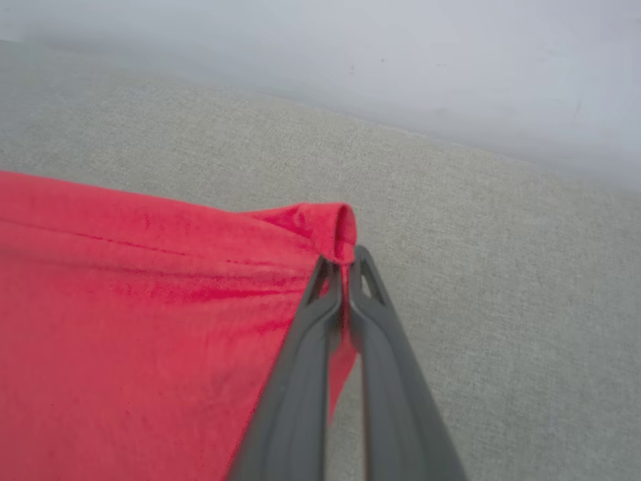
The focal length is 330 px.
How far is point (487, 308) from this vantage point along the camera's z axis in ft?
0.71

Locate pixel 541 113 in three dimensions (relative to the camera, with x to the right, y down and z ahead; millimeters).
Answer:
(266, -154, 370)

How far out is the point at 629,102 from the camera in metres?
0.32

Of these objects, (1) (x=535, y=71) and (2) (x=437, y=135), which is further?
(2) (x=437, y=135)

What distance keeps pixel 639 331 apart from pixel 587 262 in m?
0.06

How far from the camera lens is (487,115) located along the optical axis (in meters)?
0.40

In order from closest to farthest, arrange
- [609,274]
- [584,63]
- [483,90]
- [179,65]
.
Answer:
[609,274] < [584,63] < [483,90] < [179,65]

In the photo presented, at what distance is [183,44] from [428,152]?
410 millimetres

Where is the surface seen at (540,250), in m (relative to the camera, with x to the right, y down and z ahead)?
(0.168, 0.007, 0.237)

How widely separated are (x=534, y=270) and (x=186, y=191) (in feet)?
0.91

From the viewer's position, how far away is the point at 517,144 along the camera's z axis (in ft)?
1.38

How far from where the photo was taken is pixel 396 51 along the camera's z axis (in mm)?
373

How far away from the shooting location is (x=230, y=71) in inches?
19.43

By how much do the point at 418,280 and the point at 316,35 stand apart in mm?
335

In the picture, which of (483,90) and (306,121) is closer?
(306,121)

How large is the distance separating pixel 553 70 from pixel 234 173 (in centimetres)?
34.8

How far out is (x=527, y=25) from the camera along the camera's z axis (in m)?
0.30

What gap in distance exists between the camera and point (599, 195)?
10.46 inches

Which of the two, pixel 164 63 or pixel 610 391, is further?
pixel 164 63

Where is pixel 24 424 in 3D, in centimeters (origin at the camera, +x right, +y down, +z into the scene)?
(-15.4, 9.6, 17.1)

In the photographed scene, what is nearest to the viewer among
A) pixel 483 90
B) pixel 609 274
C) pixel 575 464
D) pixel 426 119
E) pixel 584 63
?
pixel 575 464

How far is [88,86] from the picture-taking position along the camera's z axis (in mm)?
350

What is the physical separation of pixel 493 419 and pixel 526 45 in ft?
1.16
